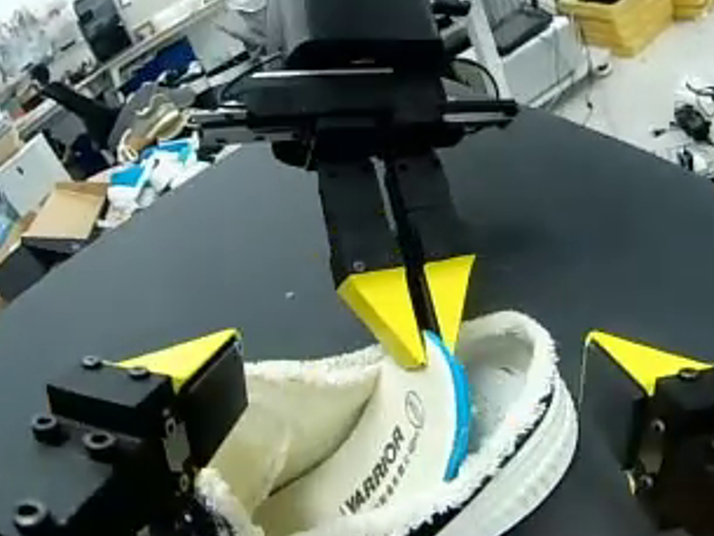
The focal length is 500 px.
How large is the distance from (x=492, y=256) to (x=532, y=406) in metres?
0.134

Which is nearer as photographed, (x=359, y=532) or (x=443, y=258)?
(x=359, y=532)

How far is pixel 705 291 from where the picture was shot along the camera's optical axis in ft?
0.643

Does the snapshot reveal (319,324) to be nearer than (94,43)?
Yes

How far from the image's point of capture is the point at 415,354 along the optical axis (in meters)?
0.165

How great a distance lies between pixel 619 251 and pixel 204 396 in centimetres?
22.4

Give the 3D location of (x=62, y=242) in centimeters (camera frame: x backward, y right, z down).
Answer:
(-114.7, -78.2, -2.8)

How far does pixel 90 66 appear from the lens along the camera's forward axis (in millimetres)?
3732

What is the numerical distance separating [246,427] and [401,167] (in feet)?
0.376

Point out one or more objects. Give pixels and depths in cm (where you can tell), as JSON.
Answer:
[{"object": "shoe", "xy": [368, 495]}, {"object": "insole", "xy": [452, 415], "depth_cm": 14.9}]

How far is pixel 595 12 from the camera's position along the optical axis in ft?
5.618

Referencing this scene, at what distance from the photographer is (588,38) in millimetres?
1849

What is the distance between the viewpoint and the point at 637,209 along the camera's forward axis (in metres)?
0.252

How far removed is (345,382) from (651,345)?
0.137m

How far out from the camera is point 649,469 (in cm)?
7.0

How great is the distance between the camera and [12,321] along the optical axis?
1.735 ft

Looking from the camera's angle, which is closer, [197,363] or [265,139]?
[197,363]

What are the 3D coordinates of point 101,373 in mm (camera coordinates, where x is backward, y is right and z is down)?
(-80, -46, 21)
